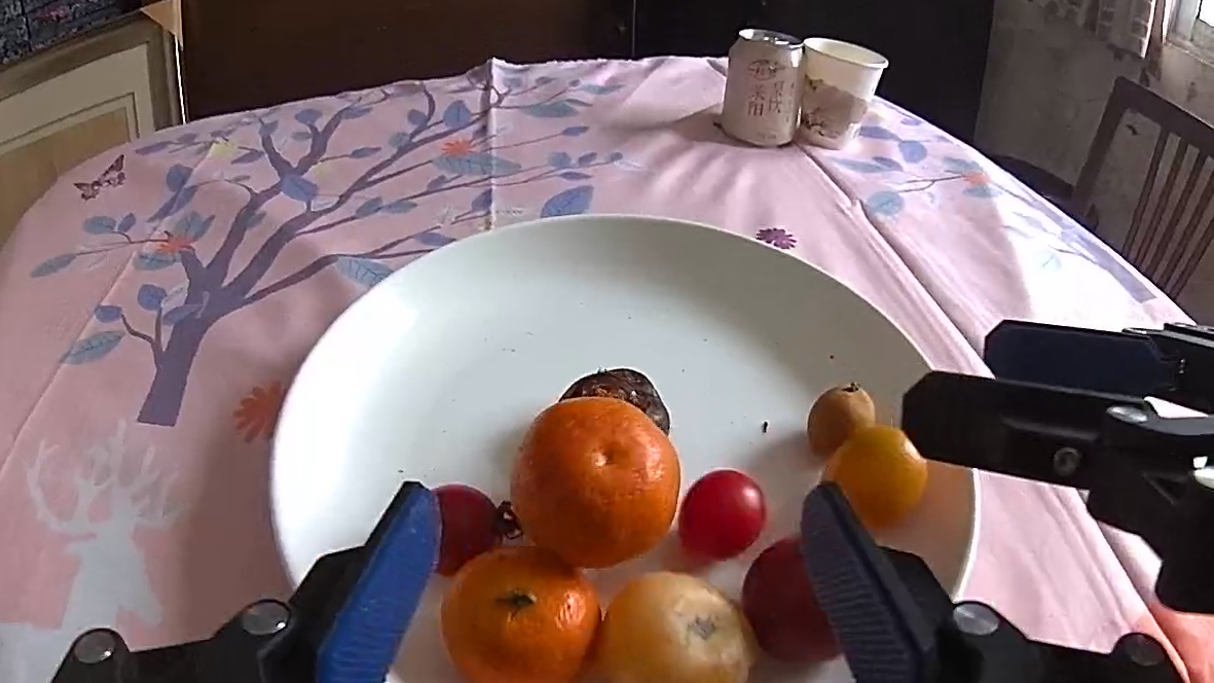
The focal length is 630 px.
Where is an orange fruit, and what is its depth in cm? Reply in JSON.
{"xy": [596, 471], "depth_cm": 16.5}
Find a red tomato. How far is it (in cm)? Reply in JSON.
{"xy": [722, 517], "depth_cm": 19.4}
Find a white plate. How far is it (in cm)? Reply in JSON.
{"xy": [431, 378], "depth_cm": 25.9}
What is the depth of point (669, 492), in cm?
17.0
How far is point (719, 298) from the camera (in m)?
0.306
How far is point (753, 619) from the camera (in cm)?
16.6
